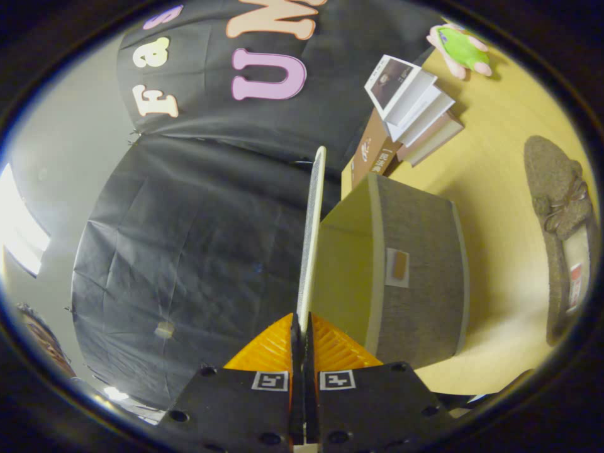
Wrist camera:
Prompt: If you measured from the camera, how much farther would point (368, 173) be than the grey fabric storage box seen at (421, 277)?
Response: Around 4.5 centimeters.

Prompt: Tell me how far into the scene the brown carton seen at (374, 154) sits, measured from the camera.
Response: Around 45.3 centimeters.

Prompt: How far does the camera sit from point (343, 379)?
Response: Around 5.8 centimeters.

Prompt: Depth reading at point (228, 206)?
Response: Around 91.5 centimeters.

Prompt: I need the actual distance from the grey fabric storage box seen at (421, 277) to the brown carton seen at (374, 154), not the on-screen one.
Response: Around 38.0 centimeters.

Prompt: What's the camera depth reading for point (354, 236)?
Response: Around 42.1 centimeters.

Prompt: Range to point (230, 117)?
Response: Around 87.2 centimeters.

